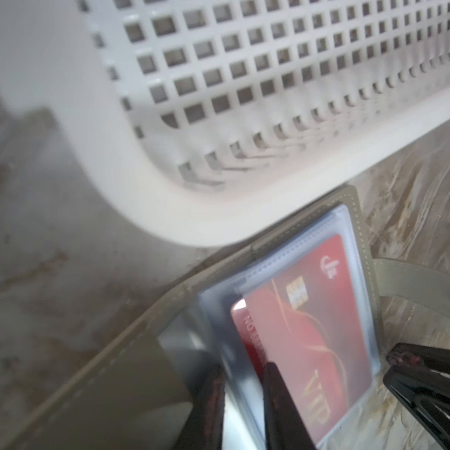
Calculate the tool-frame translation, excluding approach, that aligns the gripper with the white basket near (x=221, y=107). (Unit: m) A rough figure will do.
Move the gripper 0.01 metres left and 0.09 metres up.

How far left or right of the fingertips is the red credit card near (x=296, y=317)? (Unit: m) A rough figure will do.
0.02 metres right.

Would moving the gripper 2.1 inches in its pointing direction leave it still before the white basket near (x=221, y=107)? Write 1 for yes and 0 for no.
0

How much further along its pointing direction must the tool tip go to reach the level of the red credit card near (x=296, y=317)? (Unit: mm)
Estimated 13 millimetres.

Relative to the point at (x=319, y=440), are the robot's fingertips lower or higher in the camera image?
The robot's fingertips are higher in the camera image.

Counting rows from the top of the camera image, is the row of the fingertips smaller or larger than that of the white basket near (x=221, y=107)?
The row number is larger for the fingertips.

